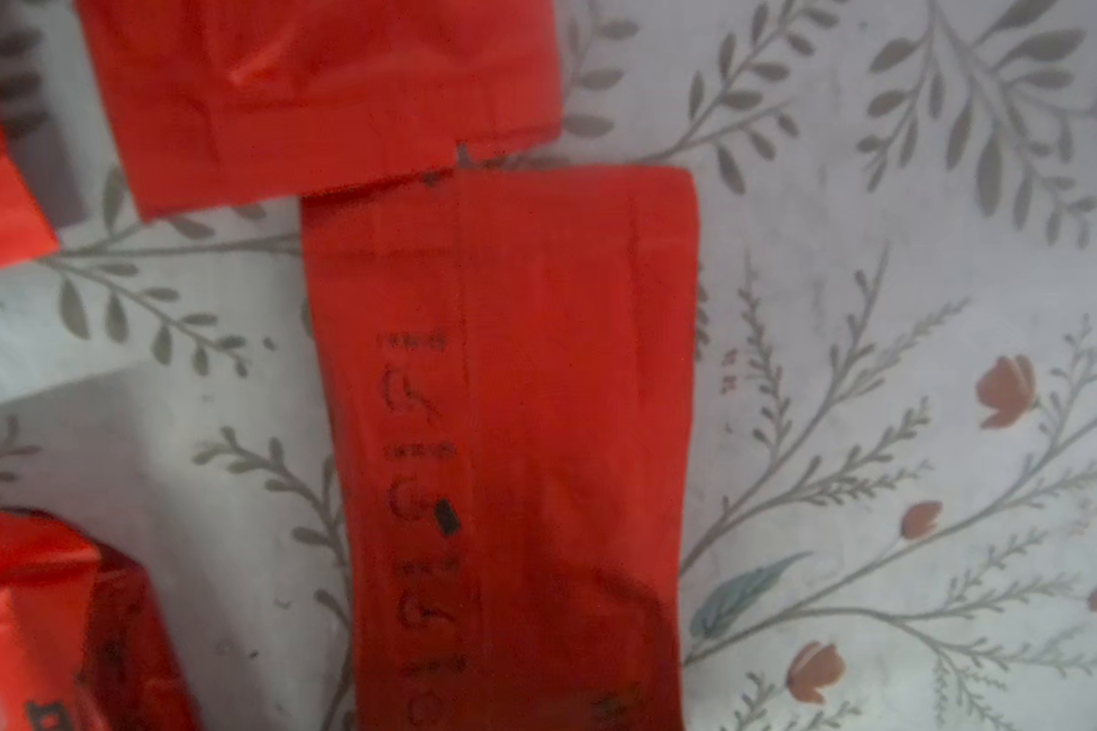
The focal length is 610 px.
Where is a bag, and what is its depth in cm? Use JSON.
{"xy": [502, 294], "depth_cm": 7.9}
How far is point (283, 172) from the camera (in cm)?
7.2
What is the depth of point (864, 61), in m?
0.090
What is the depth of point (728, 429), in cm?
10.0
